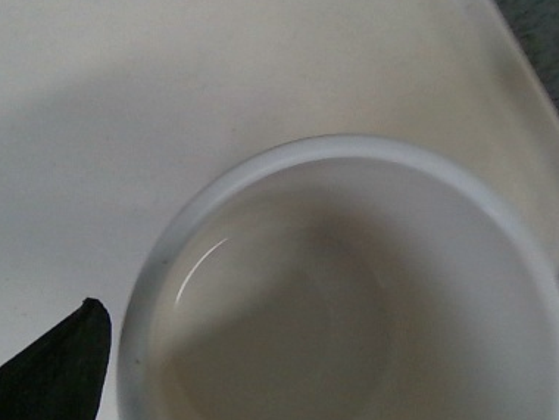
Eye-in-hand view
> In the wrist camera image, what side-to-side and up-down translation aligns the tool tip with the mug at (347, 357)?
right by 0.4in / down by 2.8in
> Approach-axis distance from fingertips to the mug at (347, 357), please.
about 2.5in
